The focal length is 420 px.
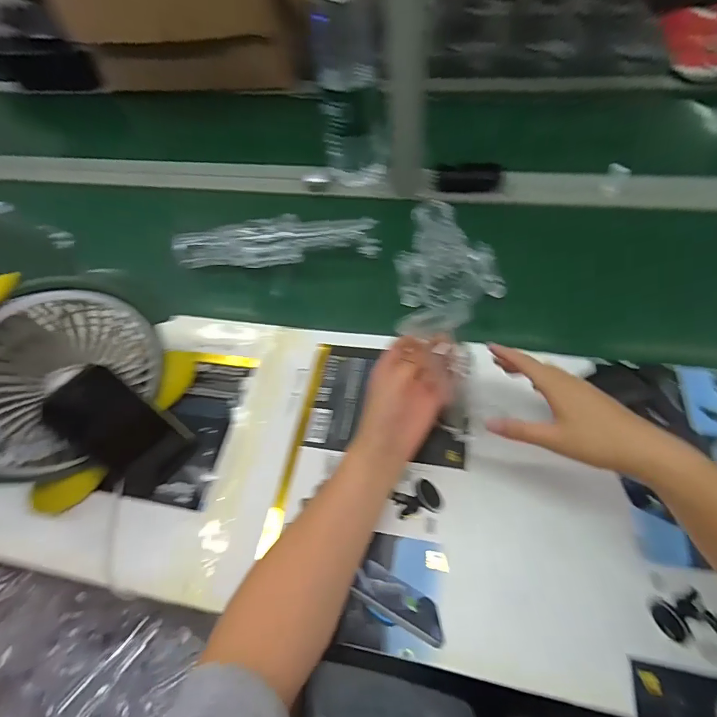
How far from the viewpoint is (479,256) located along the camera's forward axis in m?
0.59

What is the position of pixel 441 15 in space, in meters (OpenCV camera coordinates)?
(0.187, -0.774, 0.942)

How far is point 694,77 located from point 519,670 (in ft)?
3.66

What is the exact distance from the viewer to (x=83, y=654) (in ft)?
1.75

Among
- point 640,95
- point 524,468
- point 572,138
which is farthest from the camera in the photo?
point 572,138

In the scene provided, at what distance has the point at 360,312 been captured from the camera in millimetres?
992

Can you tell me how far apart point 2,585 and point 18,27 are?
1.26 meters

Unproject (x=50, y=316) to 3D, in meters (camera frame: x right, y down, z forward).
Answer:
(-0.367, -0.050, 0.499)

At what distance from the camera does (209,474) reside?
47.2 centimetres

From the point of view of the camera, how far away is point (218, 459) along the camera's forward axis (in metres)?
0.48

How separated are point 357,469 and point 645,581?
0.27 m

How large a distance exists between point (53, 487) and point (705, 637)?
633 millimetres

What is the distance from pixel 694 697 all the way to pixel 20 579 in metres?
0.69

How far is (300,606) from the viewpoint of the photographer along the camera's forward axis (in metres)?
0.34

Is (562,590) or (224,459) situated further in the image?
(224,459)

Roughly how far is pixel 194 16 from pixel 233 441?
0.87m

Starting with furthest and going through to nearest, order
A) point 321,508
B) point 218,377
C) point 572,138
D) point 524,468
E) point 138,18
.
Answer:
1. point 572,138
2. point 138,18
3. point 218,377
4. point 524,468
5. point 321,508

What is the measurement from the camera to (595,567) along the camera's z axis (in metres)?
0.38

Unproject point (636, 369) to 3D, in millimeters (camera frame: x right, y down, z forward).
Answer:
(313, 12, 470)

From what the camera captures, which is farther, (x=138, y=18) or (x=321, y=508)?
(x=138, y=18)

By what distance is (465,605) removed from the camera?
17.28 inches

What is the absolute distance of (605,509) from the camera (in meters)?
0.38

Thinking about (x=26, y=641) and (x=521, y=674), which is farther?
(x=26, y=641)
